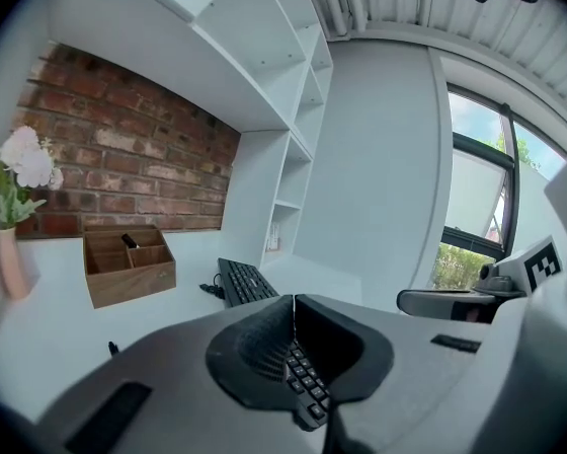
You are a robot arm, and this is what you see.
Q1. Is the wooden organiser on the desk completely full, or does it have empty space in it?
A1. The wooden organiser has plenty of empty space in it.

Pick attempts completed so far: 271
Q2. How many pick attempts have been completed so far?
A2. So far, 271 pick attempts have been completed.

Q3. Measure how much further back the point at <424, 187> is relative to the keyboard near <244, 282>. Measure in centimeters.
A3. about 37.1 centimetres

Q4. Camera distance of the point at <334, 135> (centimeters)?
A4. about 97.6 centimetres

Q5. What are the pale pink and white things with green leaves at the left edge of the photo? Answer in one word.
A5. Flowers

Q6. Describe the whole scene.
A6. A gripper is held over a white desk with a black keyboard, a wooden organiser and a vase of flowers on it. Behind the desk are a brick-patterned wall and white shelves, and a dark-framed window on the right shows greenery and sky outside.

